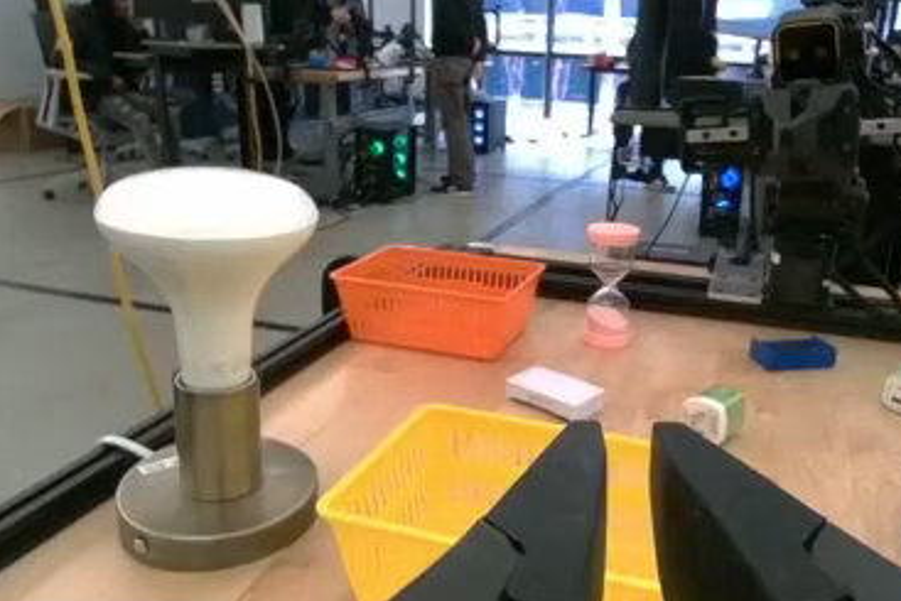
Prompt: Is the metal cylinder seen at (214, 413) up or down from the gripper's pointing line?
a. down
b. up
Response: a

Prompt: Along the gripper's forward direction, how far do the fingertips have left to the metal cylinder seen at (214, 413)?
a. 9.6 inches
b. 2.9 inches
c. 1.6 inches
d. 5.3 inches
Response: a

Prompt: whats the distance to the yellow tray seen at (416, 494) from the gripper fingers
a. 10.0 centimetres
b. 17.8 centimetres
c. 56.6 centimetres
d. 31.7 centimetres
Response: d

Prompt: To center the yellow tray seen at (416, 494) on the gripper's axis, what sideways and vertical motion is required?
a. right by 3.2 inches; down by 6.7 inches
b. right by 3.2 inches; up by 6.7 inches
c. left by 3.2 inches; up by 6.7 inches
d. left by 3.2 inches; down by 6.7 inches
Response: d

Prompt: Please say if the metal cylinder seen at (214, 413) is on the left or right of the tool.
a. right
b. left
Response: b

